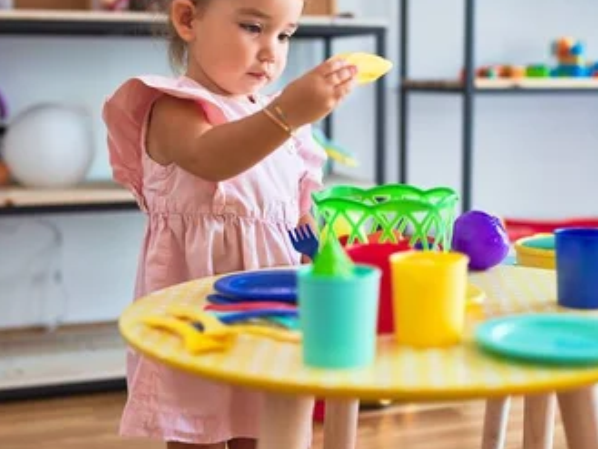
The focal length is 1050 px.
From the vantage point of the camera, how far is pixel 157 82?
1.23m

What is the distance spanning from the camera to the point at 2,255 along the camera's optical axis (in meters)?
2.72

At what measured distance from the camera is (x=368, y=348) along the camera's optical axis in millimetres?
837

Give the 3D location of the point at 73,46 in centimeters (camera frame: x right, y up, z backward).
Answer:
(-58, 46, -272)

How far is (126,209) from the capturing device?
238 centimetres

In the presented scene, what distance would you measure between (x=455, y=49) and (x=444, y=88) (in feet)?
1.24

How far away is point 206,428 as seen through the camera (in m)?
1.27

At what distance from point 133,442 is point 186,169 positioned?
108 cm

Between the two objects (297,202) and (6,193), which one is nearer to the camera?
(297,202)

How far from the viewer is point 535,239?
4.56 ft

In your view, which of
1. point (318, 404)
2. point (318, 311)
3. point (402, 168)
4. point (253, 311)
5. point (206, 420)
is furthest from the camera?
point (402, 168)

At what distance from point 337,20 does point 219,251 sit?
1.26 m

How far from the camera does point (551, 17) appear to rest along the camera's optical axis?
3.07 m

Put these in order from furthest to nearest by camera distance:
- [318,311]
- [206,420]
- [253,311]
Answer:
[206,420], [253,311], [318,311]

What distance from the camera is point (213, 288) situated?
1.11 m

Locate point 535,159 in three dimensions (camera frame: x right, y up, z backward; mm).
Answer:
(711, 197, -3116)

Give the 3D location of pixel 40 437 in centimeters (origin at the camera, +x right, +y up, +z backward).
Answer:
(-52, -43, -216)

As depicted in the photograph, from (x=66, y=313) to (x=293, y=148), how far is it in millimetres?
1506

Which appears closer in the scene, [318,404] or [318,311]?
[318,311]

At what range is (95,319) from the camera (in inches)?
111

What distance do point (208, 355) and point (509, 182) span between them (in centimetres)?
235

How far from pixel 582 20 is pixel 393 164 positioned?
2.45 ft

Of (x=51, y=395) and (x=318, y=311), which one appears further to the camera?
(x=51, y=395)
